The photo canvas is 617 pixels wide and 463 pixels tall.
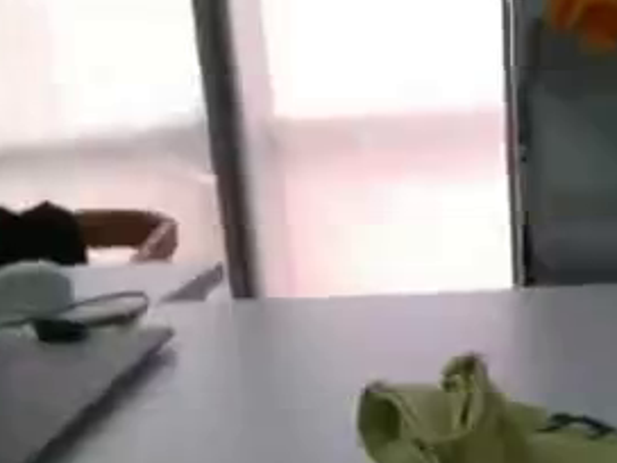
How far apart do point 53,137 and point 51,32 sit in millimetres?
250

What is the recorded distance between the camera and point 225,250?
1.921m

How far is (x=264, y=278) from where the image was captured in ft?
6.304

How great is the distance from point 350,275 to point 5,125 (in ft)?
3.144

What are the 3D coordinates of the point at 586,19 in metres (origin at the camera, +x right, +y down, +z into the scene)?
(0.401, -0.305, 1.069)

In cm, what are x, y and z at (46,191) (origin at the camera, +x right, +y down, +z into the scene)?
(-66.6, -9.5, 204.7)

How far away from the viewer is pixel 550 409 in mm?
377

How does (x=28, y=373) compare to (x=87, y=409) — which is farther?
(x=28, y=373)

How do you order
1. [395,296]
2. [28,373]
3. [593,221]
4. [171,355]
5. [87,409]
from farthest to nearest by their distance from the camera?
[593,221] → [395,296] → [171,355] → [28,373] → [87,409]

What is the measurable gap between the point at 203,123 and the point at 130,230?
0.319 meters

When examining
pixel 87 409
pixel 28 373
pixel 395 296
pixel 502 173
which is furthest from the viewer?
pixel 502 173

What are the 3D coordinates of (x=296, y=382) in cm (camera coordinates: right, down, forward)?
(-0.7, 9.4, 46.4)

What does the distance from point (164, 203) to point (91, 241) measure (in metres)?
0.211

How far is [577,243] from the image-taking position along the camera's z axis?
1.117 meters

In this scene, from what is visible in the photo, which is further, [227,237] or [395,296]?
[227,237]

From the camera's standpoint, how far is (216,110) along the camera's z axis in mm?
1865

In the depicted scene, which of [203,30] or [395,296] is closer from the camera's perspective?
[395,296]

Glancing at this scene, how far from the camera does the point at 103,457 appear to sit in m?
0.389

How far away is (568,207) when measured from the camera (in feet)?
4.364

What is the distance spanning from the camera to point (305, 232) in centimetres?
186.5

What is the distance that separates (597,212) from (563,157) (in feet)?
0.765

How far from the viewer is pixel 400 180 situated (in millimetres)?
1765

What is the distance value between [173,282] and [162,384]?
0.310m
